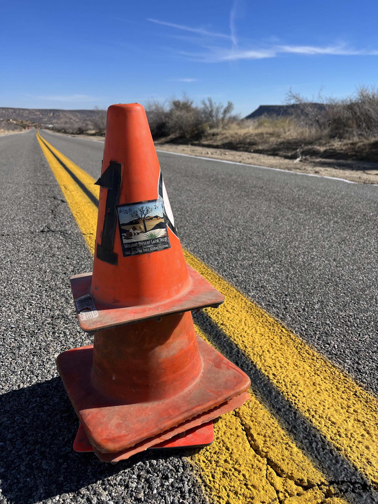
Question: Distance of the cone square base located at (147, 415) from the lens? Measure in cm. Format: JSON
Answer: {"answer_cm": 86.6}

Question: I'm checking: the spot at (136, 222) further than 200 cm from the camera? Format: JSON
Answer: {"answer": false}

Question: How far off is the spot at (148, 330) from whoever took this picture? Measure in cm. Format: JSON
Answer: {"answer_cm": 88.7}

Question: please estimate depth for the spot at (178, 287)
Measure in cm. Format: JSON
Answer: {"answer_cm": 93.2}

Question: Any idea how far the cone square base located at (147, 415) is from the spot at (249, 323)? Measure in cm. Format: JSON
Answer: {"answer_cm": 36.9}

